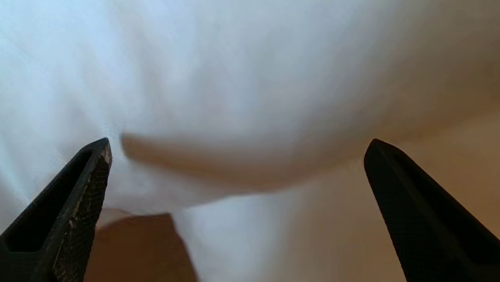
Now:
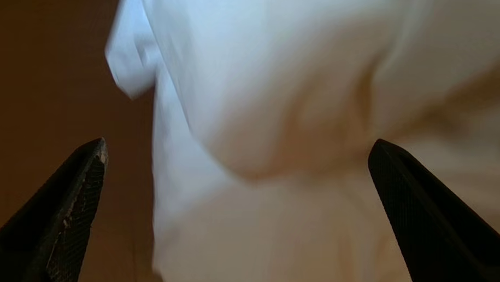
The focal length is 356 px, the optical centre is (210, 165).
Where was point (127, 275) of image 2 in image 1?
out of view
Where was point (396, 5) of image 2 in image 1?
out of view
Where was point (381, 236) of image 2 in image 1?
out of view
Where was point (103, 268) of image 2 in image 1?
out of view
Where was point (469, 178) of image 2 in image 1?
out of view
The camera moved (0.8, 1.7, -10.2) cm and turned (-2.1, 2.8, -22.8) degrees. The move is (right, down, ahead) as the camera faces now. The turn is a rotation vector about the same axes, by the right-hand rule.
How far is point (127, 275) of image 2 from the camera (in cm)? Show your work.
In image 1: out of view, so can't triangulate
Estimated depth ≈ 77.7 cm
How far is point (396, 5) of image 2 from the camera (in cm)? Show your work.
In image 1: out of view, so can't triangulate
Estimated depth ≈ 17.7 cm
